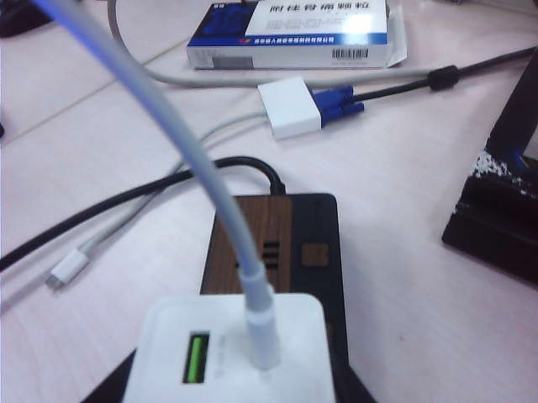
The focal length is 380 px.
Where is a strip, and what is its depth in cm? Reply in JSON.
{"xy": [281, 252], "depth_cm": 20.2}
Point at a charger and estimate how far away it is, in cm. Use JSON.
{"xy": [231, 352], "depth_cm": 8.6}
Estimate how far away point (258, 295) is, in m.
0.07
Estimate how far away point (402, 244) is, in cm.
23.5
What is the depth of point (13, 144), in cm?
33.5
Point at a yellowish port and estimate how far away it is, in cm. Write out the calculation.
Pixel: (195, 358)
Opposite edges: (192, 383), (199, 331)
Apparent size = √((199 - 192)² + (383 - 331)²) = 52 px
True size ≈ 1.1 cm
Depth = focal length · true size / apparent size = 380 · 1.1 / 52 = 8.0 cm
